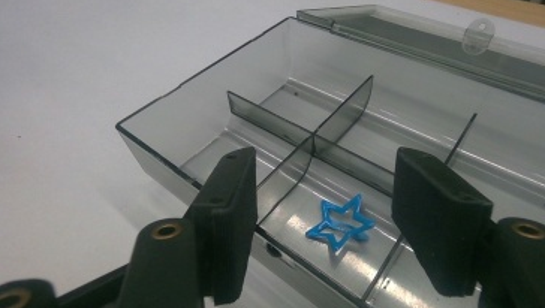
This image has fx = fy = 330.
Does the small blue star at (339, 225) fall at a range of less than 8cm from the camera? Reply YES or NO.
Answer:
NO.
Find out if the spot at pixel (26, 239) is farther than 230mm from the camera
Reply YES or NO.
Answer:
NO.
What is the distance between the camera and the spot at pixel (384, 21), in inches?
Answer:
10.8in.
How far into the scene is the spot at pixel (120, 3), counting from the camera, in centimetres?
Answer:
35.2cm.
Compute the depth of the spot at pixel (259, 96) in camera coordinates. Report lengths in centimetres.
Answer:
21.2cm.
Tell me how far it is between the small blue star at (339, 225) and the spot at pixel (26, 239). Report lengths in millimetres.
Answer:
151mm.
